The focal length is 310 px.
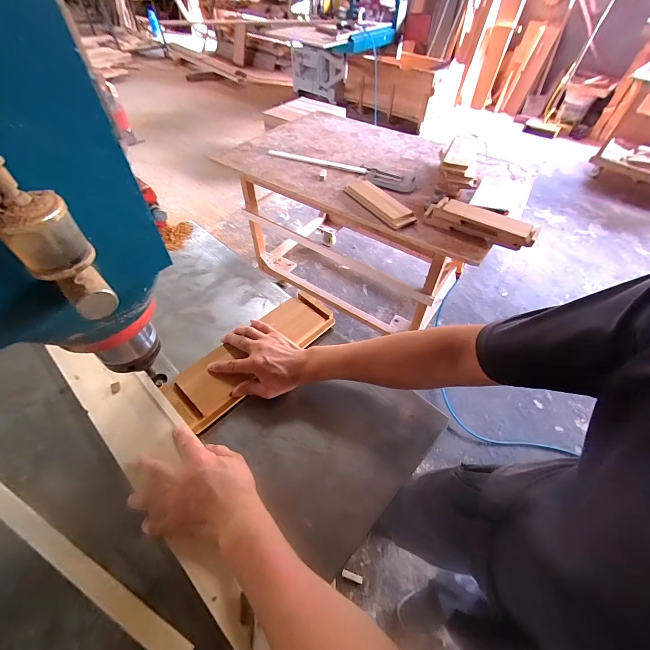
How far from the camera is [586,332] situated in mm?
296

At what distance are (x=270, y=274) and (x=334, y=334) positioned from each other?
1319mm

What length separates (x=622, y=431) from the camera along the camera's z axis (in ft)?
0.90

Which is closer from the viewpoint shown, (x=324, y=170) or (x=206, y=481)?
(x=206, y=481)

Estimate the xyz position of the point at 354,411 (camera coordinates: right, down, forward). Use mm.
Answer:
(49, 143, 519)

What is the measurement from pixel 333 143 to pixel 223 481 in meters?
1.59

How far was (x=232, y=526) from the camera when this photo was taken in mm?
338

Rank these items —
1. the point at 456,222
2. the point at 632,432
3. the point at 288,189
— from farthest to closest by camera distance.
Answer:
1. the point at 288,189
2. the point at 456,222
3. the point at 632,432

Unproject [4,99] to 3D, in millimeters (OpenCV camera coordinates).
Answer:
(-197, -139, 192)

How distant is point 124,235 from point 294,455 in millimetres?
358

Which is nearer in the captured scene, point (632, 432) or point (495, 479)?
point (632, 432)

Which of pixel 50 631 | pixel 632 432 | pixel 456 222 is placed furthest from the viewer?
pixel 456 222

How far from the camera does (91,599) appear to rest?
0.35m

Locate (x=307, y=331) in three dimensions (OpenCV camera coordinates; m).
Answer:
(-0.033, 0.011, 0.595)

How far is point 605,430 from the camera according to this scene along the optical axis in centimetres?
30.6

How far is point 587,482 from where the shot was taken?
0.32 meters

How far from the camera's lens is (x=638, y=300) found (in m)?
0.27

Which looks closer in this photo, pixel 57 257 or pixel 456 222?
pixel 57 257

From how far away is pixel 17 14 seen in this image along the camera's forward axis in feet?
0.58

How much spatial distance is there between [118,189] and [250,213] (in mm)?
1417

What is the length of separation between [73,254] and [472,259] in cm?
98.3

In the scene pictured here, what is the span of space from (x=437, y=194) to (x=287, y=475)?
1128 millimetres

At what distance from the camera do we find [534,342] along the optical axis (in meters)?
0.34
